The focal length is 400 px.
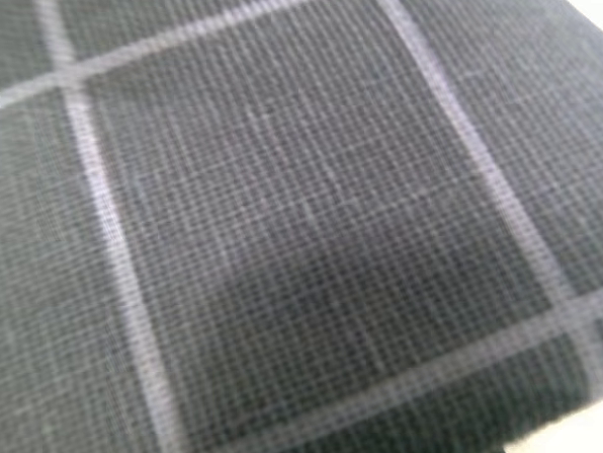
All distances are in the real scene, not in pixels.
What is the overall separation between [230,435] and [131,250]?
3.3 cm

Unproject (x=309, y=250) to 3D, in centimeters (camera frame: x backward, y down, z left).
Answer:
(-6.4, 0.4, -0.1)

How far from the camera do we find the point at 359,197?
0.066m

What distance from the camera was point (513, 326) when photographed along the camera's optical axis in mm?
59

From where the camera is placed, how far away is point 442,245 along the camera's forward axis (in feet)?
0.208

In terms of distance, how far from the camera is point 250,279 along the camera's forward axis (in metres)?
0.063

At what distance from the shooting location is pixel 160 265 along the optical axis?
65 mm

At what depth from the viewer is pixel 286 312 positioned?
62 mm

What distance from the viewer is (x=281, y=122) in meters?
0.068

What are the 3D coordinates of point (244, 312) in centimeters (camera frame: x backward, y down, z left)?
(-6.2, 1.3, 0.9)

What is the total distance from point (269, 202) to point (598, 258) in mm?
52

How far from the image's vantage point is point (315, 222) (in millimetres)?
65

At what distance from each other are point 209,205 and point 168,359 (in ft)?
0.082

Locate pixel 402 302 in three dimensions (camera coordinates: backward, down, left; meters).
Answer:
(-0.062, 0.012, -0.016)

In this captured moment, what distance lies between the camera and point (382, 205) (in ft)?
0.214

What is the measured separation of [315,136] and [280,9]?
1.02 inches

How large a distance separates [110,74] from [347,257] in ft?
0.179

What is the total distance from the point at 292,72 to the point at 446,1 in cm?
3.2
